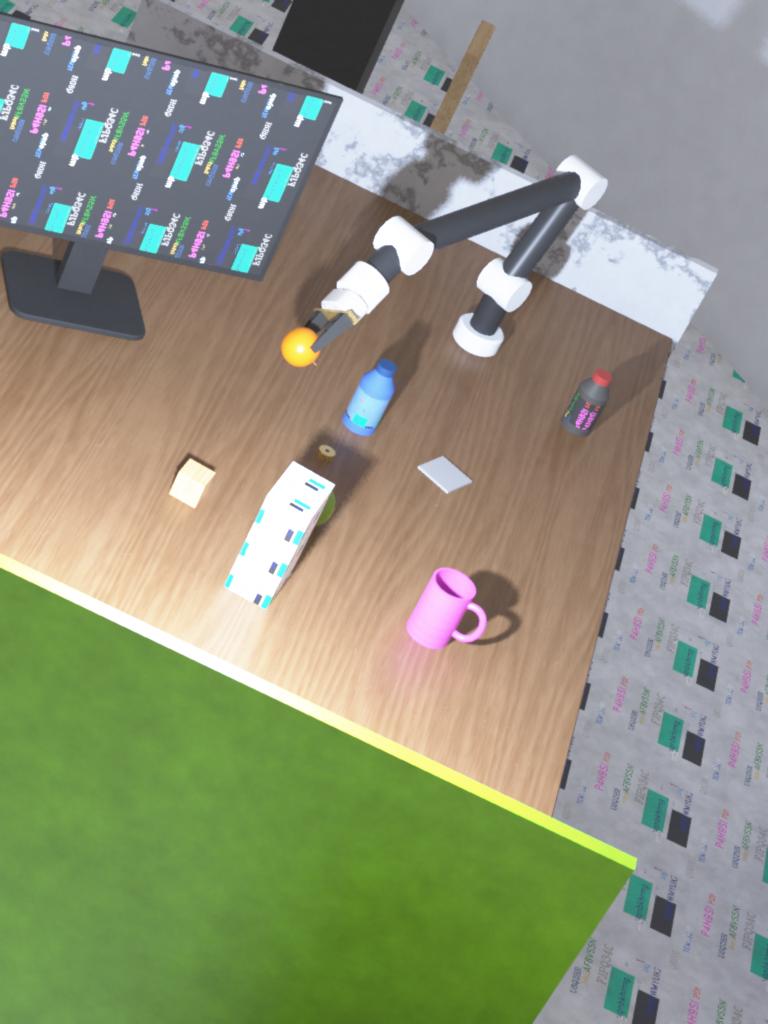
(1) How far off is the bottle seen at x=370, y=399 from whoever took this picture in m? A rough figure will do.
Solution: 3.9
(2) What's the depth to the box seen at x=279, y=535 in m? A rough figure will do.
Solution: 3.4
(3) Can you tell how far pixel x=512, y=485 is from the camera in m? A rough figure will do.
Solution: 4.0
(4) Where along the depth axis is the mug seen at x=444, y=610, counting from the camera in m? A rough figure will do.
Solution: 3.5
